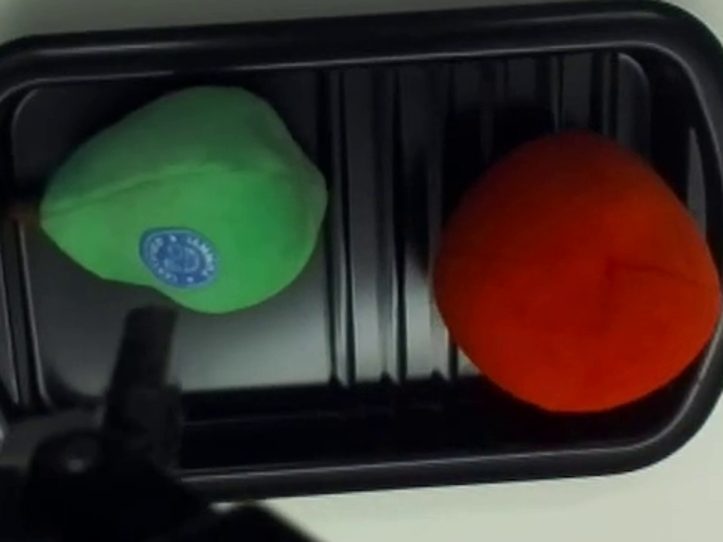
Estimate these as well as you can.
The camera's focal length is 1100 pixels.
If the right half of the photo were blacked out, could you still see the red fruit @ [577, 268]?
1) yes
2) no
2) no
If my eyes are on the green fruit @ [195, 201] and I'm where the camera is, should I glance right or left to spot the red fruit @ [577, 268]?
1) right
2) left
1) right
